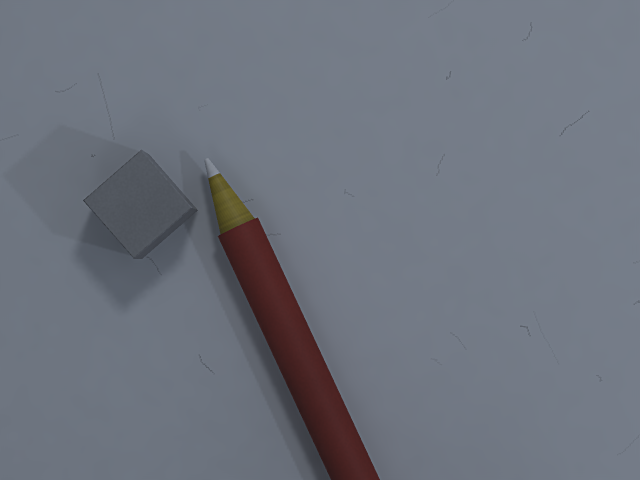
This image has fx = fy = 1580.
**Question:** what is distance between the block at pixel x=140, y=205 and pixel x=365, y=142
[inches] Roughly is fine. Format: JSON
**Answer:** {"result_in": 3}

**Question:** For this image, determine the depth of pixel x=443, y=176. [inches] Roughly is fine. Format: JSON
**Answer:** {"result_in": 20}

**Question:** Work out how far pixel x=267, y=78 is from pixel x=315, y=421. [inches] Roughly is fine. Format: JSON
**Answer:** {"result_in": 4}

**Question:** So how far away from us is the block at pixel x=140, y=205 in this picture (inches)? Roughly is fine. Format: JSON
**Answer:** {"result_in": 19}

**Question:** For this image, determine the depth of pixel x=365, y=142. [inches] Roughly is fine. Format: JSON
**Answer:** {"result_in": 20}

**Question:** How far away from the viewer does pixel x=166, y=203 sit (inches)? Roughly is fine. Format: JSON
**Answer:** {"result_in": 19}

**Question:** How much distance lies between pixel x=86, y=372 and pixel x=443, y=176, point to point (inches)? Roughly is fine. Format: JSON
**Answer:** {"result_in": 5}

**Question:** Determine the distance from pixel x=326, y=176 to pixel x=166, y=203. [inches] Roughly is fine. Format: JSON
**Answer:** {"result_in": 2}

